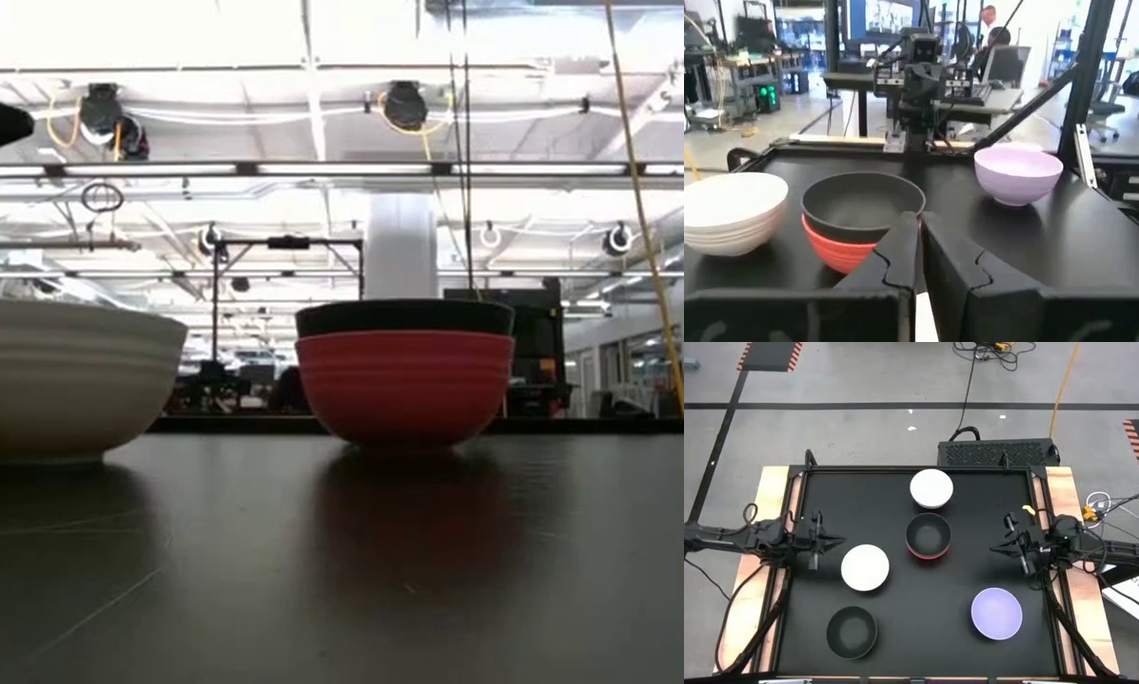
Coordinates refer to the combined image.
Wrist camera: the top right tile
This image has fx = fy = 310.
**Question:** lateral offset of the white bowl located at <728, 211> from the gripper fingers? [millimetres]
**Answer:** Left: 256 mm.

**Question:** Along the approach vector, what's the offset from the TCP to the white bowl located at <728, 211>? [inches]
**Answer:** Approx. 12.3 in.

